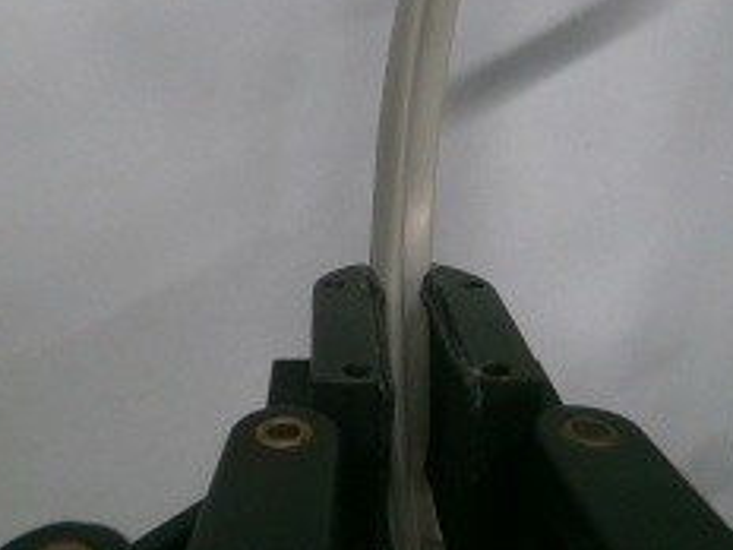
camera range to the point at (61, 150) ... 14 cm
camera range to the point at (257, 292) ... 13 cm
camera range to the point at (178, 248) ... 13 cm
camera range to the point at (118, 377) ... 12 cm
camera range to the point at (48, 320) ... 13 cm
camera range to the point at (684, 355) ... 13 cm
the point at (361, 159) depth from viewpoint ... 14 cm
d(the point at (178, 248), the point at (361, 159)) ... 4 cm
